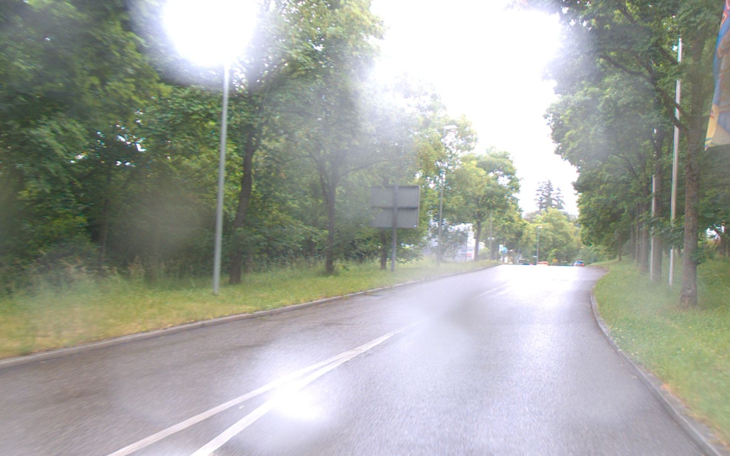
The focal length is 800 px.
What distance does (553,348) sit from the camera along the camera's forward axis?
1188cm

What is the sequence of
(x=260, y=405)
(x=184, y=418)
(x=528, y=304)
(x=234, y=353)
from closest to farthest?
1. (x=184, y=418)
2. (x=260, y=405)
3. (x=234, y=353)
4. (x=528, y=304)

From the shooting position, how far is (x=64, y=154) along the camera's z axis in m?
19.3

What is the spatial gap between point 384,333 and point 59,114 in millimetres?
6527

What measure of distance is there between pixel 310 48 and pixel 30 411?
15.4m

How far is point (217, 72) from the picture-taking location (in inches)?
878

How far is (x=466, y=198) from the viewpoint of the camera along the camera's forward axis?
63797 millimetres

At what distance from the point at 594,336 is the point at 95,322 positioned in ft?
26.2

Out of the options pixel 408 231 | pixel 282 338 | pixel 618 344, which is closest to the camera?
pixel 618 344

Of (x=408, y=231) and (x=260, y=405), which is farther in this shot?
(x=408, y=231)

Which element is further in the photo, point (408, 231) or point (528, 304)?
point (408, 231)

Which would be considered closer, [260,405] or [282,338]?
[260,405]

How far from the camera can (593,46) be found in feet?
56.0

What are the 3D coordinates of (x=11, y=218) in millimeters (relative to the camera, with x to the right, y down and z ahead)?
(-11360, -279, 25979)

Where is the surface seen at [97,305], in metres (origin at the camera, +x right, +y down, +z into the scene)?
(-5.04, 1.40, 15.22)

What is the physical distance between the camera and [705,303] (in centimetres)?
1617

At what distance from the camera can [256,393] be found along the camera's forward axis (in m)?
7.95

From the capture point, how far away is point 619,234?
6718 cm

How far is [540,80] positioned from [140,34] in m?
8.77

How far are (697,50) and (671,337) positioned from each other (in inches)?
328

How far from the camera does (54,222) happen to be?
27504 mm

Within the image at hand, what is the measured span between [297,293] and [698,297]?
10.2 metres

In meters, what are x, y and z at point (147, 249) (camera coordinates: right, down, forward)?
(-11.03, 1.04, 40.94)
